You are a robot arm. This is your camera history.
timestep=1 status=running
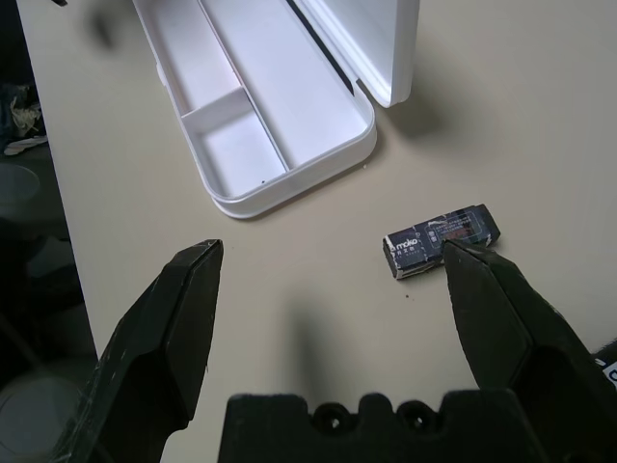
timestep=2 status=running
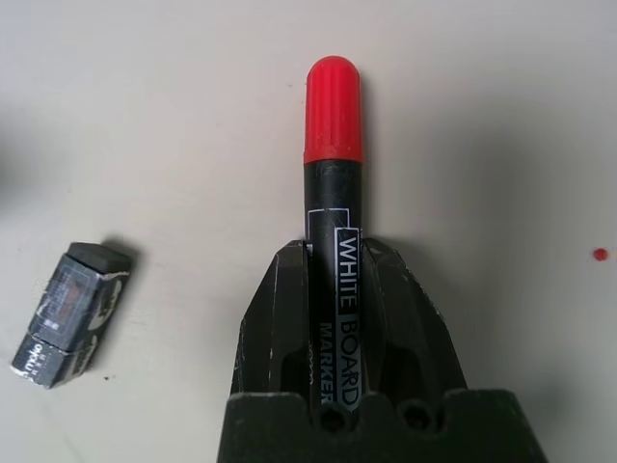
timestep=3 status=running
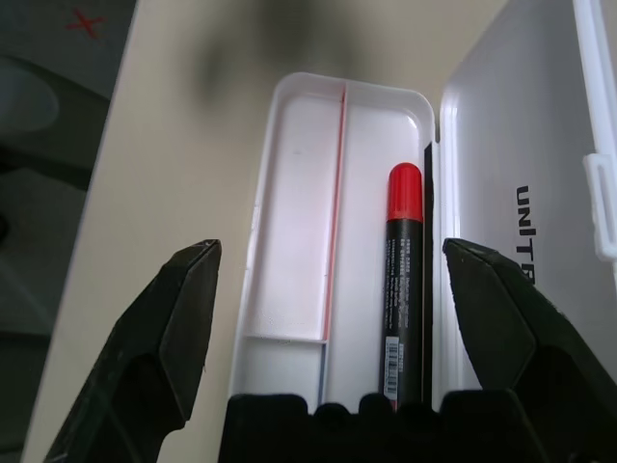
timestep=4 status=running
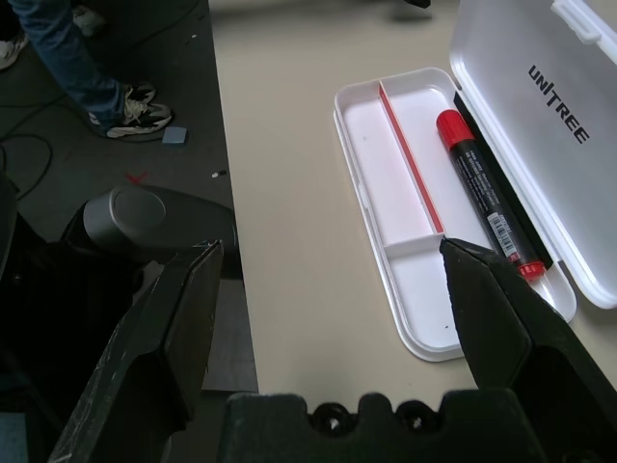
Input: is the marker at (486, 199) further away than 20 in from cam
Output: no
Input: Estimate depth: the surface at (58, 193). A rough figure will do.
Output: approx. 52 in
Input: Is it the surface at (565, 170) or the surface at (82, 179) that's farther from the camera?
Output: the surface at (82, 179)
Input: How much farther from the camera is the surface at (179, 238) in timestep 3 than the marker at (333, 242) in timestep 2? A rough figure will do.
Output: 3 in
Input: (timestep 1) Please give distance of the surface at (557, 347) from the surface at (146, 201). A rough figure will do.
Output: approx. 7 in
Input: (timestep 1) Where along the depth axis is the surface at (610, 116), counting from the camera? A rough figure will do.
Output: approx. 6 in
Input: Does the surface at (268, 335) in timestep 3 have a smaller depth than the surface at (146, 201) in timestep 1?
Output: yes
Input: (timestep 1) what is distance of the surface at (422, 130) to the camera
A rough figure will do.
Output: approx. 7 in
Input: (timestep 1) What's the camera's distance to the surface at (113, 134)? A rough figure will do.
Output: approx. 9 in
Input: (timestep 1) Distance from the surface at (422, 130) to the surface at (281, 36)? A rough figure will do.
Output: approx. 4 in
